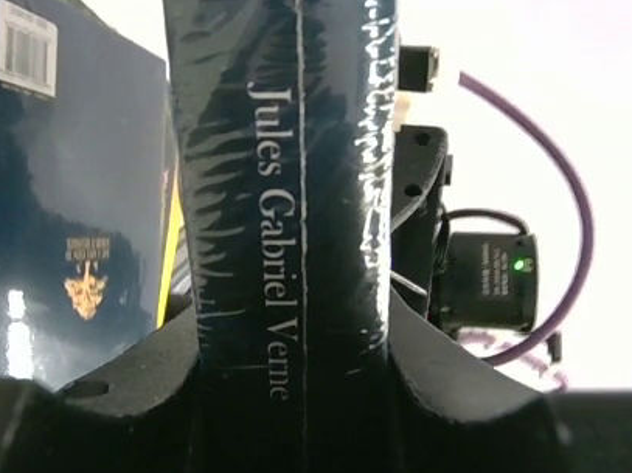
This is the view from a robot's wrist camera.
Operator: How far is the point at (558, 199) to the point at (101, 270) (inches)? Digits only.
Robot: 26.8
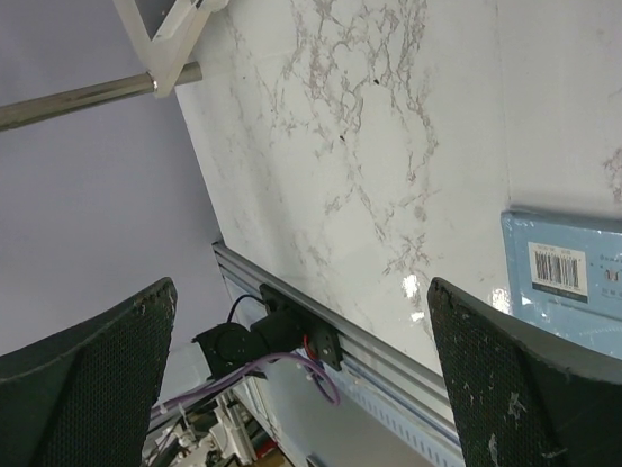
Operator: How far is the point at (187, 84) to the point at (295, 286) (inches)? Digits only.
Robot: 13.4
